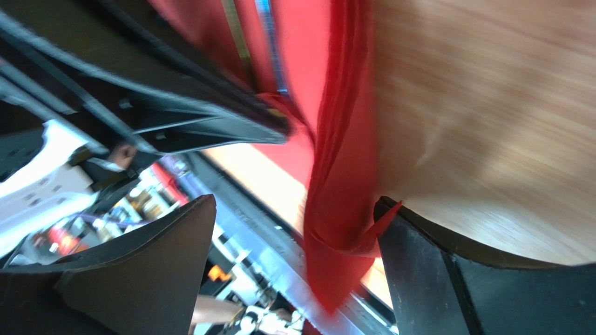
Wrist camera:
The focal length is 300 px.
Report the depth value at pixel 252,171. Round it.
About 29 cm
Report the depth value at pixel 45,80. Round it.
About 12 cm
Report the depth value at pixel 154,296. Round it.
About 9 cm
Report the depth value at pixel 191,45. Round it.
About 14 cm
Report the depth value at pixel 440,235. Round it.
About 9 cm
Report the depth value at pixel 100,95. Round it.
About 14 cm
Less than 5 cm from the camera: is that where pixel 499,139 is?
No
